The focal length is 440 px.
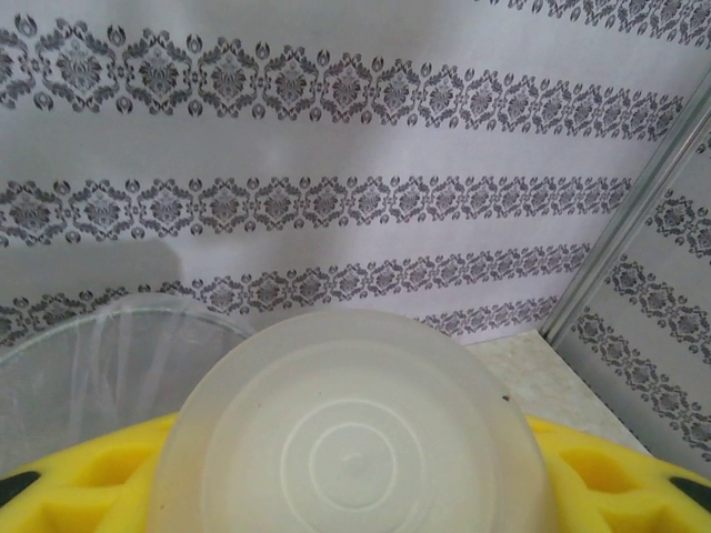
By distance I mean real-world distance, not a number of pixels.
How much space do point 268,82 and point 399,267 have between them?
0.333 metres

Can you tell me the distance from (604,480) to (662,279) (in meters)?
0.836

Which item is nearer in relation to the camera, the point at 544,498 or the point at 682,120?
the point at 544,498

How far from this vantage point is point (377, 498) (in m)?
0.064

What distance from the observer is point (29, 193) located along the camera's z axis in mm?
393

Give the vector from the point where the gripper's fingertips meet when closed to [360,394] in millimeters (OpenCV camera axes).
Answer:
(1, -14, -23)

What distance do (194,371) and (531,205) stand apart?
21.33 inches

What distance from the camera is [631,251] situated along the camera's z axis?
2.579 feet

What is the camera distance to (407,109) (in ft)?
1.613

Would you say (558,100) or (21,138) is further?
(558,100)

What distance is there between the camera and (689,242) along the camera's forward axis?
27.57 inches

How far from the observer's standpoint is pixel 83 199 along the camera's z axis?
1.365 ft

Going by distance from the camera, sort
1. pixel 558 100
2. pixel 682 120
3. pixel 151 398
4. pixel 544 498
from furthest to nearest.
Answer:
1. pixel 682 120
2. pixel 558 100
3. pixel 151 398
4. pixel 544 498

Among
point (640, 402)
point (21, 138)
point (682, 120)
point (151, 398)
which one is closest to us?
point (21, 138)

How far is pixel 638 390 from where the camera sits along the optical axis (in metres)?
0.801

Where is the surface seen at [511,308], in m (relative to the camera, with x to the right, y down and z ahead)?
(0.322, 0.075, 0.858)

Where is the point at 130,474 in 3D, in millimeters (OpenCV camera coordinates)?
(-36, 34, 72)

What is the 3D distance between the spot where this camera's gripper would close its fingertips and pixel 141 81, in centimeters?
38.6

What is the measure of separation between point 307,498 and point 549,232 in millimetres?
773

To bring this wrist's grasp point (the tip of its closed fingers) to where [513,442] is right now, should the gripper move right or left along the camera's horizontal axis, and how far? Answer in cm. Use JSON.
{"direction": "right", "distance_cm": 2.7}

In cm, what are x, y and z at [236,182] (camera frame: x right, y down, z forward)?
(-12.0, -9.4, 46.8)

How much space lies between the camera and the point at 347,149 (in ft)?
1.623

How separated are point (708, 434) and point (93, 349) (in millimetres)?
899

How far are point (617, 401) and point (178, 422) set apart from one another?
0.976 meters

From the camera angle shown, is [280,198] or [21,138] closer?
[21,138]

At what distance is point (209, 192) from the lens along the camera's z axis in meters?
0.463

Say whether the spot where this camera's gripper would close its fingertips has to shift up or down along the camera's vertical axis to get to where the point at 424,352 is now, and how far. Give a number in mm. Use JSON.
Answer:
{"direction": "up", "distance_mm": 20}
